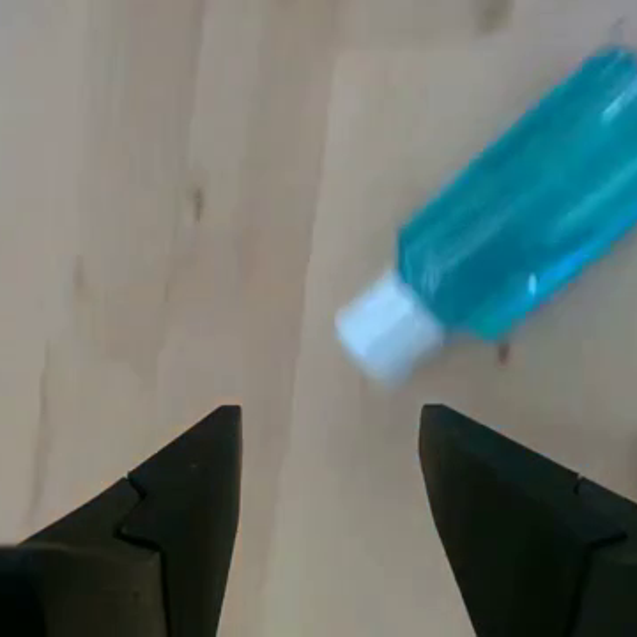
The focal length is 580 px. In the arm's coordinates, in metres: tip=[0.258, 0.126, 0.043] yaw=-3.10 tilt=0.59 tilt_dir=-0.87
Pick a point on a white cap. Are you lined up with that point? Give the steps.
White cap: pixel (390, 333)
Where the gripper would land: (386, 411)
Offset right in the picture ≈ 0.006 m
Offset up in the picture ≈ 0.020 m
Picture right, in the arm's axes = (cos(yaw), sin(yaw)) = (cos(-3.10), sin(-3.10)) = (-0.999, -0.042)
Picture up, in the arm's axes = (-sin(yaw), cos(yaw)) = (0.042, -0.999)
Move = offset right × picture right + offset up × picture up = 0.006 × (-0.999, -0.042) + 0.020 × (0.042, -0.999) = (-0.005, -0.020) m
New position = tip + move = (0.258, 0.126) + (-0.005, -0.020) = (0.253, 0.106) m
Distance to move = √((-0.005)² + (-0.020)²) = 0.021 m
Lined up (within 0.02 m)? 0.021 ≥ 0.02, so no
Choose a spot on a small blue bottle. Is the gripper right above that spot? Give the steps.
Small blue bottle: pixel (614, 140)
Where the gripper would land: (386, 411)
Offset right in the picture ≈ 0.057 m
Offset up in the picture ≈ 0.060 m
Picture right, in the arm's axes = (cos(yaw), sin(yaw)) = (cos(-3.10), sin(-3.10)) = (-0.999, -0.042)
Picture up, in the arm's axes = (-sin(yaw), cos(yaw)) = (0.042, -0.999)
Move = offset right × picture right + offset up × picture up = 0.057 × (-0.999, -0.042) + 0.060 × (0.042, -0.999) = (-0.054, -0.062) m
New position = tip + move = (0.258, 0.126) + (-0.054, -0.062) = (0.204, 0.064) m
Distance to move = √((-0.054)² + (-0.062)²) = 0.082 m
Lined up (within 0.02 m)? 0.082 ≥ 0.02, so no
